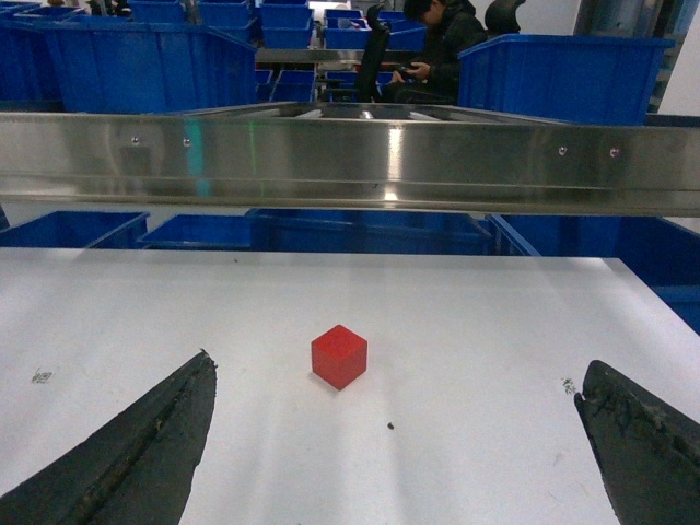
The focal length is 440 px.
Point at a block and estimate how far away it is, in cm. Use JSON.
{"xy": [339, 356], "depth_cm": 36.2}
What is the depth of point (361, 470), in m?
0.31
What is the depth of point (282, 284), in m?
0.52
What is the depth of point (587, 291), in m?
0.52
